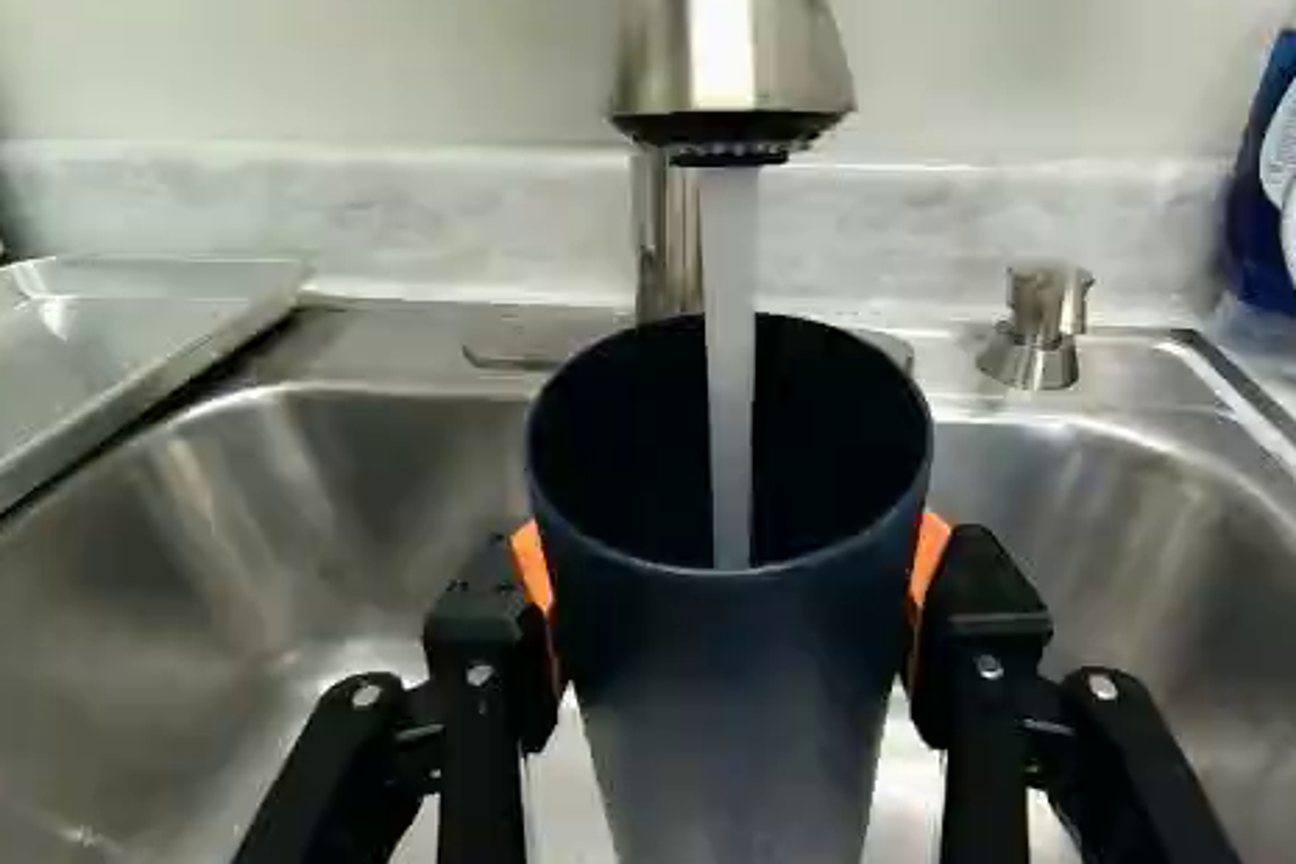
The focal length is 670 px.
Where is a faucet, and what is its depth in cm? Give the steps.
Pixel: (1027, 355)
Endpoints: (1024, 389), (1046, 263)
Span in the image = sqrt((1046 - 1024)^2 + (389 - 263)^2) = 128 px
True span: about 6.7 cm
Distance from the camera = focal length * true span / span in the image = 670 * 6.7 / 128 = 35.1 cm
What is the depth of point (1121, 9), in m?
0.37
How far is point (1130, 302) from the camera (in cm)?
41.9
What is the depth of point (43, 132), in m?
0.47
